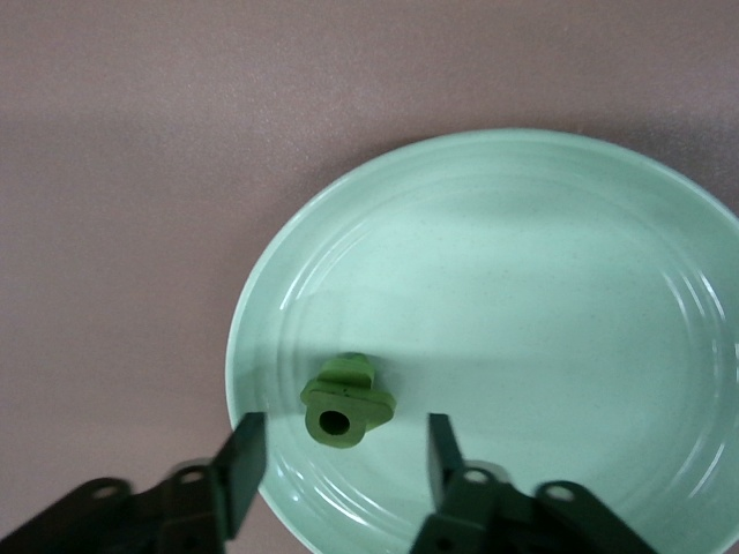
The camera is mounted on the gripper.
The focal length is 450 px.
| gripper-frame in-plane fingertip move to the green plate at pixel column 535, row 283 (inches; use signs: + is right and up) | 2.8, 2.4 |
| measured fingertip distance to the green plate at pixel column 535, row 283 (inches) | 3.7 |
